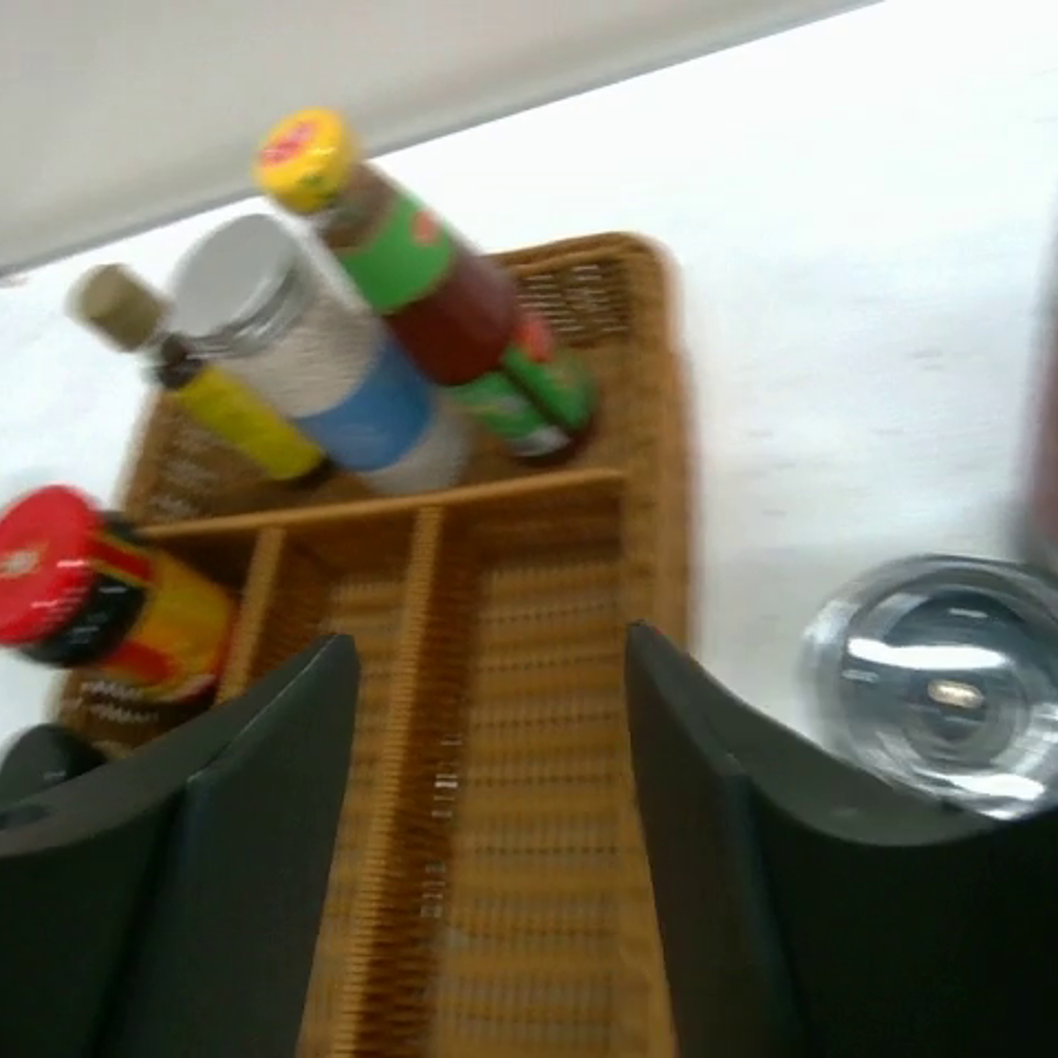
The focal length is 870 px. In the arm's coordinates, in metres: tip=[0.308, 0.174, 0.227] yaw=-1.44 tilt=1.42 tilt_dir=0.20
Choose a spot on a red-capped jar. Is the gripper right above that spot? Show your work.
Red-capped jar: pixel (65, 589)
Going straight down, the gripper lands at: (743, 856)
Gap right in the picture ≈ -0.203 m
Gap up in the picture ≈ 0.085 m
Picture right, in the arm's axes = (cos(yaw), sin(yaw)) = (cos(-1.44), sin(-1.44)) = (0.130, -0.991)
Picture up, in the arm's axes = (-sin(yaw), cos(yaw)) = (0.991, 0.130)
Move = gap right * picture right + gap up * picture up = -0.203 * (0.130, -0.991) + 0.085 * (0.991, 0.130) = (0.058, 0.212) m
Goal = tip + move = (0.308, 0.174) + (0.058, 0.212) = (0.366, 0.386) m
Length of the move = sqrt(0.058^2 + 0.212^2) = 0.220 m
Lined up (within 0.02 m)? 0.220 >= 0.02, so no
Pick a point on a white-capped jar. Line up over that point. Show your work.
White-capped jar: pixel (256, 309)
Going straight down, the gripper lands at: (743, 856)
Gap right in the picture ≈ -0.117 m
Gap up in the picture ≈ 0.172 m
Picture right, in the arm's axes = (cos(yaw), sin(yaw)) = (cos(-1.44), sin(-1.44)) = (0.130, -0.991)
Picture up, in the arm's axes = (-sin(yaw), cos(yaw)) = (0.991, 0.130)
Move = gap right * picture right + gap up * picture up = -0.117 * (0.130, -0.991) + 0.172 * (0.991, 0.130) = (0.155, 0.138) m
Goal = tip + move = (0.308, 0.174) + (0.155, 0.138) = (0.463, 0.312) m
Length of the move = sqrt(0.155^2 + 0.138^2) = 0.208 m
Lined up already (within 0.02 m)? 0.208 >= 0.02, so no
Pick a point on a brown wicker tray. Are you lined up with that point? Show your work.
Brown wicker tray: pixel (486, 915)
Going straight down, the gripper lands at: (743, 856)
Gap right in the picture ≈ -0.100 m
Gap up in the picture ≈ -0.014 m
Picture right, in the arm's axes = (cos(yaw), sin(yaw)) = (cos(-1.44), sin(-1.44)) = (0.130, -0.991)
Picture up, in the arm's axes = (-sin(yaw), cos(yaw)) = (0.991, 0.130)
Move = gap right * picture right + gap up * picture up = -0.100 * (0.130, -0.991) + (-0.014) * (0.991, 0.130) = (-0.027, 0.097) m
Goal = tip + move = (0.308, 0.174) + (-0.027, 0.097) = (0.281, 0.271) m
Length of the move = sqrt((-0.027)^2 + 0.097^2) = 0.101 m
Lined up (within 0.02 m)? 0.101 >= 0.02, so no
